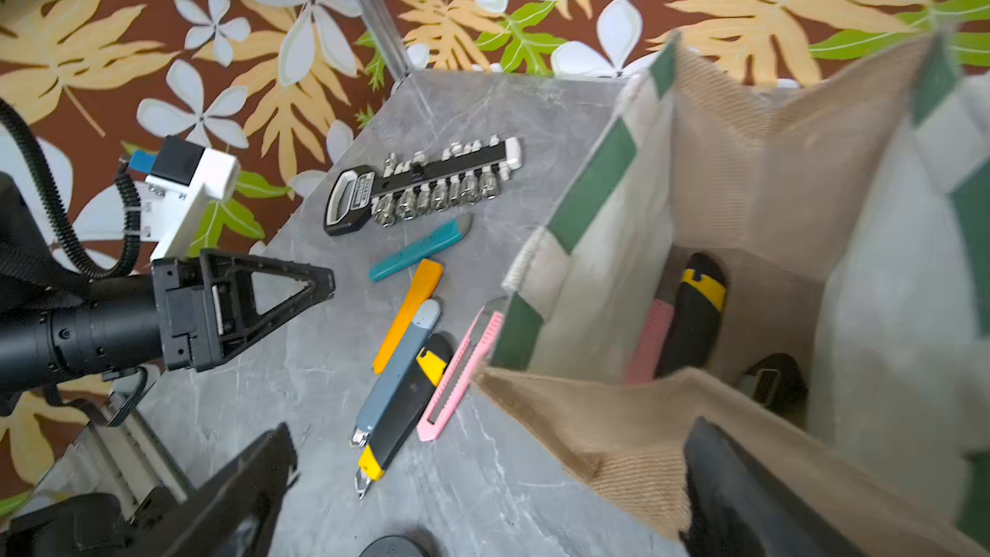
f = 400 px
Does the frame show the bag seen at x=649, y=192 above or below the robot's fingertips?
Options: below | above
above
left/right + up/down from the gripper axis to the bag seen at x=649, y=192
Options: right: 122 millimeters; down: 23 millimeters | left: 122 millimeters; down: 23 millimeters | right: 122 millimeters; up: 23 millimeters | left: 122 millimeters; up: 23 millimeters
right: 122 millimeters; down: 23 millimeters
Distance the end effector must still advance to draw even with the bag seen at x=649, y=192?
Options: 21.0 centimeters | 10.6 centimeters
21.0 centimeters
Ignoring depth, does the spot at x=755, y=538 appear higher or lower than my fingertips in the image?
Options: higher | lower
lower
